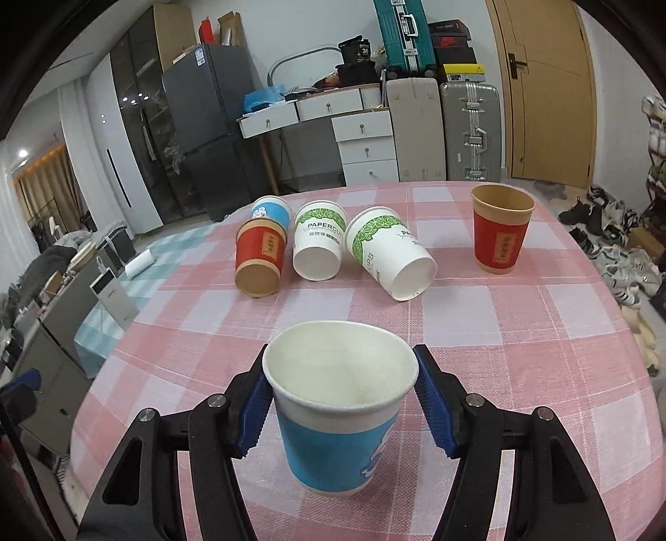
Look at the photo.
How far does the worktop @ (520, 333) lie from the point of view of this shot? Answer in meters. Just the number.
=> 0.187
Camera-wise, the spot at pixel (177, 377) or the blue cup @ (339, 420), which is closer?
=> blue cup @ (339, 420)
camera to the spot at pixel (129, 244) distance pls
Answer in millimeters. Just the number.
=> 1344
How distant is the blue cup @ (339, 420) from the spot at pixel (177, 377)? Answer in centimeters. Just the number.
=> 24.3
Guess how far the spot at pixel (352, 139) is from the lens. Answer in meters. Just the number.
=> 1.472
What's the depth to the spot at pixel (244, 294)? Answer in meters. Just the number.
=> 0.317
